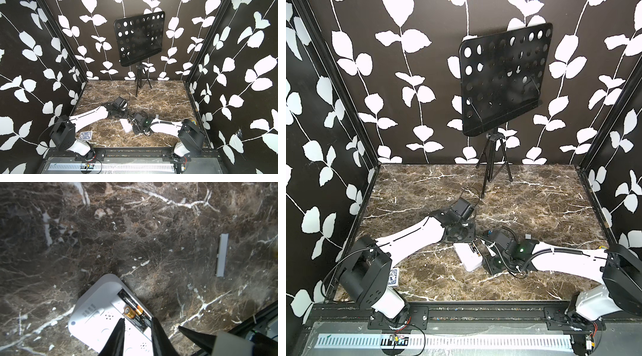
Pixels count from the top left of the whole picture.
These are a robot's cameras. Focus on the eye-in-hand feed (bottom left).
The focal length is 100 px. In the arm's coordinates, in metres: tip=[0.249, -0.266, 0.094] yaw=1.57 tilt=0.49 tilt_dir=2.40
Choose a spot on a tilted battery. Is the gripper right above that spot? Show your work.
Tilted battery: at (129, 312)
Spot straight below the gripper: (128, 306)
Offset right in the image ≈ 0.001 m
Offset up in the image ≈ -0.008 m
Image right, in the arm's axes = (cos(yaw), sin(yaw)) = (cos(1.57), sin(1.57)) = (0.001, 1.000)
Image up, in the arm's axes = (-sin(yaw), cos(yaw)) = (-1.000, 0.001)
Move = offset right × image right + offset up × image up = 0.001 × (0.001, 1.000) + (-0.008) × (-1.000, 0.001) = (0.008, 0.001) m
New position = tip + move = (0.249, -0.266) + (0.008, 0.001) = (0.257, -0.265) m
Length of the move = √(0.008² + 0.001²) = 0.008 m
Lined up (within 0.02 m)? 0.008 < 0.02, so yes
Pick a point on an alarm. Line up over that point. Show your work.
Alarm: at (90, 317)
Spot straight below the gripper: (128, 306)
Offset right in the image ≈ -0.045 m
Offset up in the image ≈ -0.006 m
Image right, in the arm's axes = (cos(yaw), sin(yaw)) = (cos(1.57), sin(1.57)) = (0.001, 1.000)
Image up, in the arm's axes = (-sin(yaw), cos(yaw)) = (-1.000, 0.001)
Move = offset right × image right + offset up × image up = -0.045 × (0.001, 1.000) + (-0.006) × (-1.000, 0.001) = (0.006, -0.045) m
New position = tip + move = (0.249, -0.266) + (0.006, -0.045) = (0.255, -0.311) m
Length of the move = √(0.006² + (-0.045)²) = 0.045 m
Lined up to begin with (within 0.02 m)? 0.045 ≥ 0.02, so no
